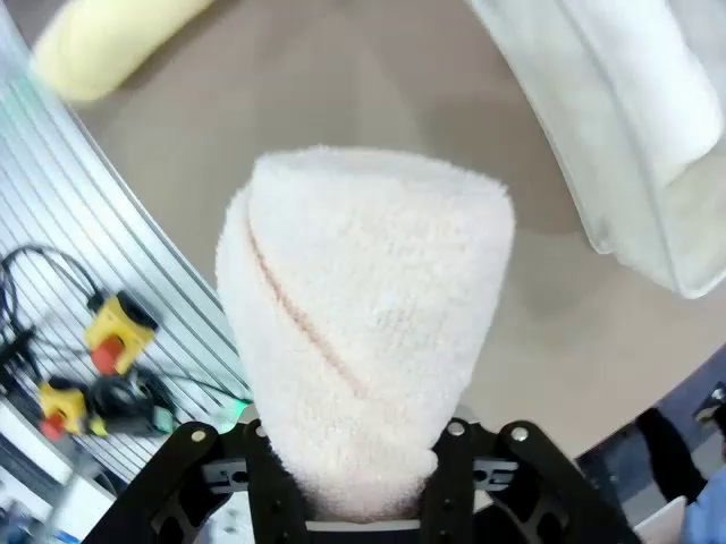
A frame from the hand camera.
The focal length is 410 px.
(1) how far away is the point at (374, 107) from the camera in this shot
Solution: 29.1 cm
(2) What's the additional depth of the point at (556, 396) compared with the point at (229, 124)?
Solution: 13.3 cm
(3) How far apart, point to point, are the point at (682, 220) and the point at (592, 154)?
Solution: 13.0 cm
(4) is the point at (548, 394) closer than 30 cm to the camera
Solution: no
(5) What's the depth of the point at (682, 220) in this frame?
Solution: 29.0 cm
